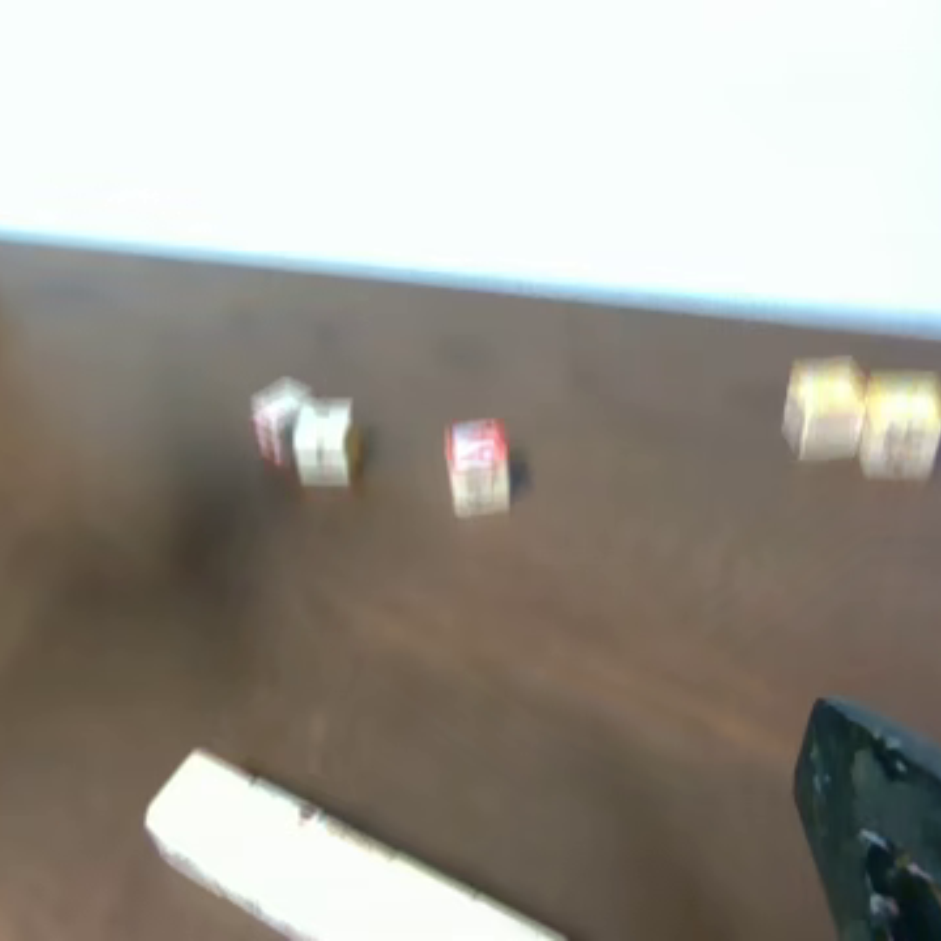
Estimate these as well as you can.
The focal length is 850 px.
Prompt: Would the hand remain short of the whitish block @ 824,388 following a 200 mm forward move along its axis? Return a boolean.
Response: true

Prompt: distance left right from fingers to the whitish block @ 824,388? No need to be exact.
Response: right by 230 mm

